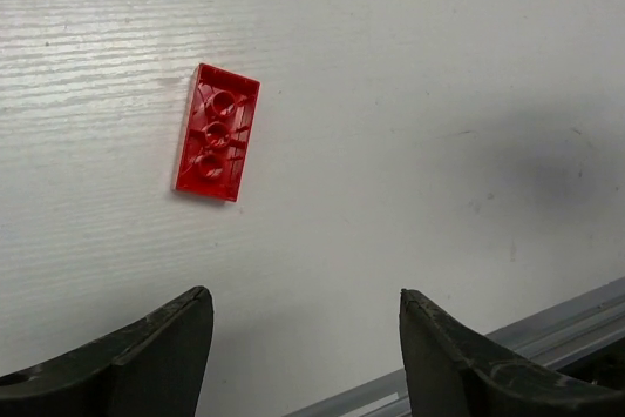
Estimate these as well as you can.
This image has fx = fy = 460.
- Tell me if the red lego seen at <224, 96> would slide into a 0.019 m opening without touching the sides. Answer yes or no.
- No.
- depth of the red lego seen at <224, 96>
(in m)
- 0.234 m or so.
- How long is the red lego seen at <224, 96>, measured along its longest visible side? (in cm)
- Approximately 6.4 cm.
